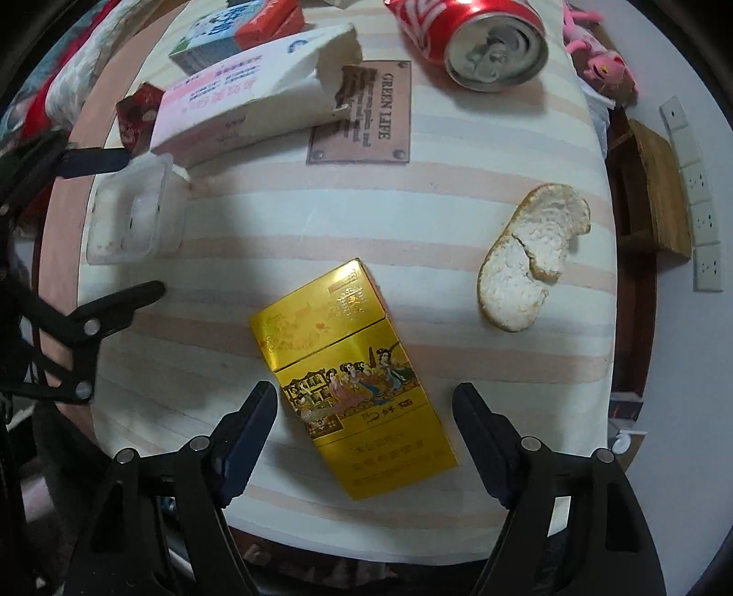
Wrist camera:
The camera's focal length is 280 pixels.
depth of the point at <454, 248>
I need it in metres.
Somewhere near 0.136 meters.

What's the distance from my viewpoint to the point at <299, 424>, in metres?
Its depth is about 0.151 meters.

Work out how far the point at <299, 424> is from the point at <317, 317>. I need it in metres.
Roughly 0.065 meters in a straight line.

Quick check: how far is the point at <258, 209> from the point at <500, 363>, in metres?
It's about 0.159 meters.

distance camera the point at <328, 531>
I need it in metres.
Estimated at 0.153 meters.

